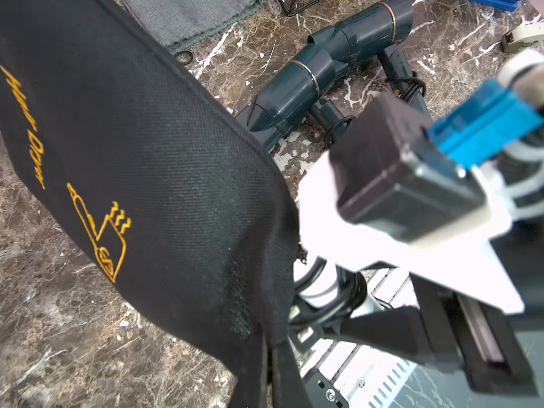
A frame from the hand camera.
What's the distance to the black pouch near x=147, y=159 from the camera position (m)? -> Around 0.097 meters.
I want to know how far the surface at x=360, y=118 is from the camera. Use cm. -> Around 7.0 centimeters.
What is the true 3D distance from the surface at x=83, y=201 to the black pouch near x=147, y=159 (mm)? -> Around 80 millimeters.
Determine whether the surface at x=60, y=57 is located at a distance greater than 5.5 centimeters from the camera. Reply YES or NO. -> YES.
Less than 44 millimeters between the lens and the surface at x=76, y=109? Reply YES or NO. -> NO.
